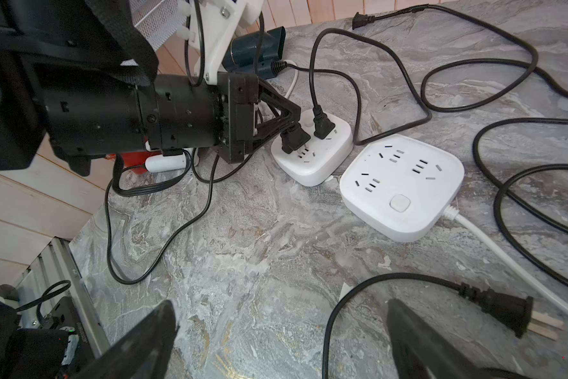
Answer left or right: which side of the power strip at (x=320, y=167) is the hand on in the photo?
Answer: Left.
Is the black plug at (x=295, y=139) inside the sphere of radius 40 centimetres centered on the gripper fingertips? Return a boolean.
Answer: True
